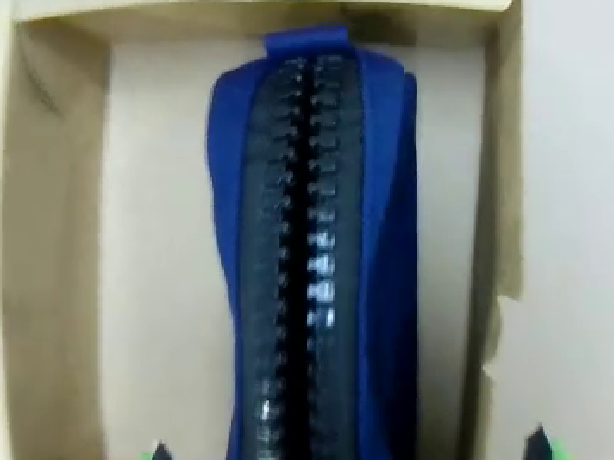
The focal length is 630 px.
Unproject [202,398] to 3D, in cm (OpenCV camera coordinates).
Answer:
(-5.1, 8.3, 29.6)

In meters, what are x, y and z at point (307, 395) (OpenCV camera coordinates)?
(0.000, 0.049, 0.181)

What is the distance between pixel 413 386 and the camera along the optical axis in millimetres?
233

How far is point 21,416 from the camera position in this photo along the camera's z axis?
230 millimetres

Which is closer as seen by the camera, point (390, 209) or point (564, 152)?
point (390, 209)

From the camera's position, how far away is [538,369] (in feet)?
0.901

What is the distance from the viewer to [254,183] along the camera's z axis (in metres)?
0.184

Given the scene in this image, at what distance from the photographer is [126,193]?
29.8 centimetres

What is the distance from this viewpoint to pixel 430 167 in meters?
0.279

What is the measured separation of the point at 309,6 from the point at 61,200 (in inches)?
5.47

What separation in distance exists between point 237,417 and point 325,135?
9.2 cm

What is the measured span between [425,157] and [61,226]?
167 mm

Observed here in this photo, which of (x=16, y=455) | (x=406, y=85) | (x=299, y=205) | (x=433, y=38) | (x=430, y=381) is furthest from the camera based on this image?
(x=430, y=381)

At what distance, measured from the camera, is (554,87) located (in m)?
0.269

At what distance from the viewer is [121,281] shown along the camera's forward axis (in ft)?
0.983

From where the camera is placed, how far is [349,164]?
179 mm

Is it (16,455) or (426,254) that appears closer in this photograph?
(16,455)

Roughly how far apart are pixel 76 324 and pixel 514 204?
0.202 metres

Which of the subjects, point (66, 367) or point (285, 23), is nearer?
point (285, 23)

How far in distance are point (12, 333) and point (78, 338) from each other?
0.057 metres

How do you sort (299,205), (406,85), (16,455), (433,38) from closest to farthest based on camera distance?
(299,205), (406,85), (16,455), (433,38)

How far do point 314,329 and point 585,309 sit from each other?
0.159 m

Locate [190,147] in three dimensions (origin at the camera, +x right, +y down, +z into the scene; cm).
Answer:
(-5.5, -4.0, 29.2)
